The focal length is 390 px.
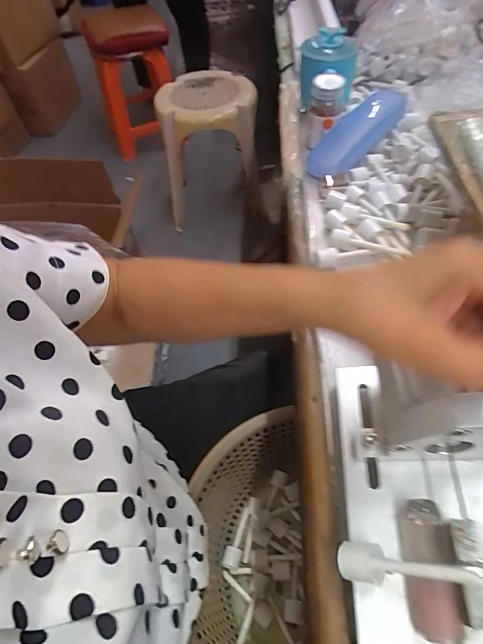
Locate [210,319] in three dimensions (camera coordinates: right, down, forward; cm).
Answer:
(-2.1, -0.2, 26.5)

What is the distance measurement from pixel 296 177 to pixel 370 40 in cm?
32.2

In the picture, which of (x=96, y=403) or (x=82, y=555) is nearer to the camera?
(x=82, y=555)

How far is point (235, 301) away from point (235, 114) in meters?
1.186

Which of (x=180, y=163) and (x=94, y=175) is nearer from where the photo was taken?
(x=94, y=175)

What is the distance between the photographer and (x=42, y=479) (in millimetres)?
190

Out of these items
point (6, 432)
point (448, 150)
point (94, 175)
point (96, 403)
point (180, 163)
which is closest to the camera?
point (6, 432)

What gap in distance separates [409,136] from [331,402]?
37.5cm

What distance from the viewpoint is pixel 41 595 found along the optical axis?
0.539ft

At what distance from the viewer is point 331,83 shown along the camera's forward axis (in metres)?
0.491

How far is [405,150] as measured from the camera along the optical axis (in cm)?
49.0

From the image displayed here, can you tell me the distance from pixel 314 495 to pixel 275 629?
0.965 ft

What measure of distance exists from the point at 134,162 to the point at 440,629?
2.024m

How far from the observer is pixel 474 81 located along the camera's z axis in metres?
0.464

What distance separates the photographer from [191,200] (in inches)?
66.60

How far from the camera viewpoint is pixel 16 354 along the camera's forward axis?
0.213 meters

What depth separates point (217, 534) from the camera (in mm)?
511

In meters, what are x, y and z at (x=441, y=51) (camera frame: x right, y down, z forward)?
(0.301, -0.408, 0.587)

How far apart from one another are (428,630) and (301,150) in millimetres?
540

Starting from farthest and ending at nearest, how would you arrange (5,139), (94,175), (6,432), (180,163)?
(5,139)
(180,163)
(94,175)
(6,432)

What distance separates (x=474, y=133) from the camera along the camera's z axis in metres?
0.347

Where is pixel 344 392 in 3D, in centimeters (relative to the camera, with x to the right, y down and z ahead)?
(8.2, 5.6, 31.0)
